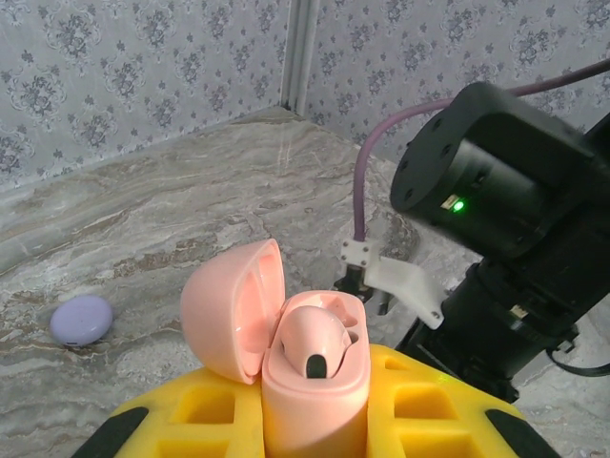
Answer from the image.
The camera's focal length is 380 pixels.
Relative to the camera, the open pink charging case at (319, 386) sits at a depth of 62 millimetres.
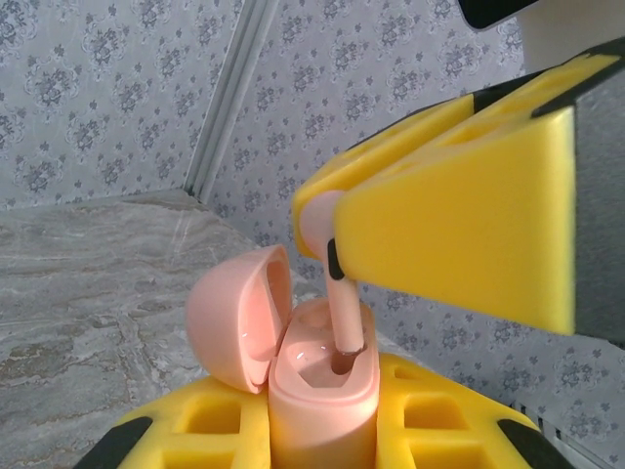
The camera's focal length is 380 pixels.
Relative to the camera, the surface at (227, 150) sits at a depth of 796 millimetres.
